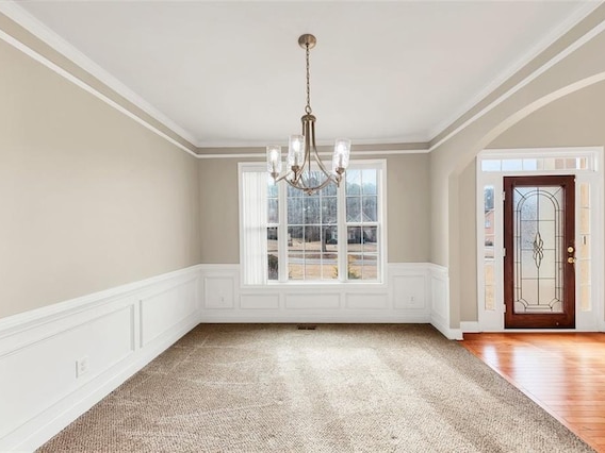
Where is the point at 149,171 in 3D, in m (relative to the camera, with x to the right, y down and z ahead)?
(-1.62, -0.58, 3.55)

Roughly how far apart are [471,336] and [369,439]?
8.60 feet

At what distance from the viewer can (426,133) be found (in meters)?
4.55

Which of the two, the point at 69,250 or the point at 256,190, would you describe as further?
the point at 256,190

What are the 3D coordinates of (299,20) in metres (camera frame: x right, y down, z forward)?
(-0.01, -1.27, 2.04)

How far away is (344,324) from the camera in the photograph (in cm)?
475

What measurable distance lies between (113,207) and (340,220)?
2.98 m

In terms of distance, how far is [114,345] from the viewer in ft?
9.63

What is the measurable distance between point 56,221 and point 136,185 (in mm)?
1056

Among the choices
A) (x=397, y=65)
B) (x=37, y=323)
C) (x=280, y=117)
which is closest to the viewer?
(x=37, y=323)

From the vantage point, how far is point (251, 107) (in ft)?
11.5

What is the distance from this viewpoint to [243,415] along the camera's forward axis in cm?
248

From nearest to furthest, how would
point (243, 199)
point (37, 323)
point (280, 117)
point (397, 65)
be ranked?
point (37, 323)
point (397, 65)
point (280, 117)
point (243, 199)

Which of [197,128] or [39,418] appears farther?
[197,128]

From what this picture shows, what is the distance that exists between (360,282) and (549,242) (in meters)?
2.57

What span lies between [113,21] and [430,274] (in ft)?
14.5

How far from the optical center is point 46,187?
2.23m

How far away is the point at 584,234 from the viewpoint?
4267 mm

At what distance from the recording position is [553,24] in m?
2.06

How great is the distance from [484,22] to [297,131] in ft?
8.23

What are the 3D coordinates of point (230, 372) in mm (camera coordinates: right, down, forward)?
(-689, 1414, 3212)

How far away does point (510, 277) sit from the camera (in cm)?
431
